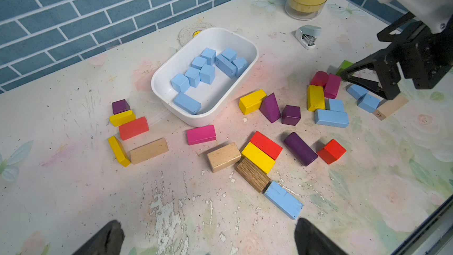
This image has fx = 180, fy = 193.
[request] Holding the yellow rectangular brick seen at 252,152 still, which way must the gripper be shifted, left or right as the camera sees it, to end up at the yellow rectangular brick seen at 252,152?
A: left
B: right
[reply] B
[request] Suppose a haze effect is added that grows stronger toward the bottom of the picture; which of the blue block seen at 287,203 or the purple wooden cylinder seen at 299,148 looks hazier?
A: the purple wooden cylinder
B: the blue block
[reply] B
